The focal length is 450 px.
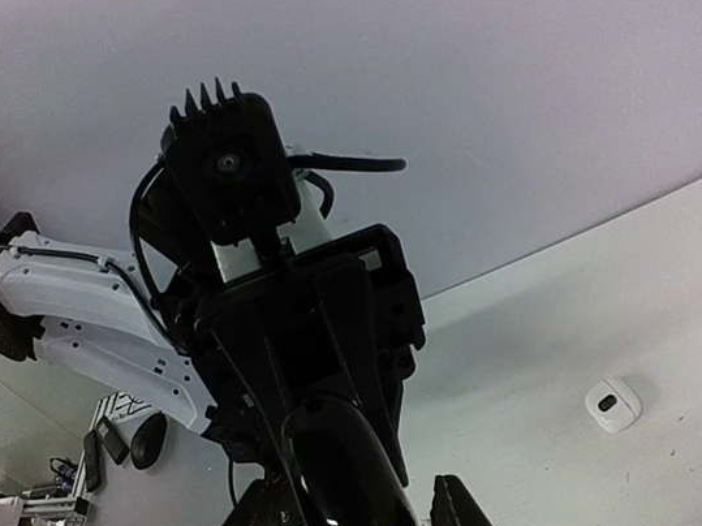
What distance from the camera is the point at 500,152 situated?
478 mm

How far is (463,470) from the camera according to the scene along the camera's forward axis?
1.352ft

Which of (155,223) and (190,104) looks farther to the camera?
(155,223)

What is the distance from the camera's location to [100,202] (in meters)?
0.500

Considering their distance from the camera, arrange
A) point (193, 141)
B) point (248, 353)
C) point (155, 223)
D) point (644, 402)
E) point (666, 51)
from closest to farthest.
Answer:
1. point (193, 141)
2. point (248, 353)
3. point (155, 223)
4. point (644, 402)
5. point (666, 51)

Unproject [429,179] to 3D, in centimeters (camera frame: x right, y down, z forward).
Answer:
(8.9, -9.6, 49.8)

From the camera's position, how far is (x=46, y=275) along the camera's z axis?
1.036 feet

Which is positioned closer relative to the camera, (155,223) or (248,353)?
(248,353)

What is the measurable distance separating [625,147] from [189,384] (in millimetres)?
566

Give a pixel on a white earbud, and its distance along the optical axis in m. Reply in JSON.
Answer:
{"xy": [614, 404], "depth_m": 0.356}

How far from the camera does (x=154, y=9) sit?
36.5cm

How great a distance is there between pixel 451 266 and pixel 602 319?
0.687 ft

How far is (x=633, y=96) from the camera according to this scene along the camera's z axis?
42.7cm

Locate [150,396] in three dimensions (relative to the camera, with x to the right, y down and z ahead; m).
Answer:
(-0.197, 0.130, 0.396)

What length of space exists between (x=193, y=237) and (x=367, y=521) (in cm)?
19.7

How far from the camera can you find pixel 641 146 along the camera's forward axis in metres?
0.467

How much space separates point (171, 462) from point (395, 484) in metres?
0.654

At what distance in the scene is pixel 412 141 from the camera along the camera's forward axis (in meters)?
0.469
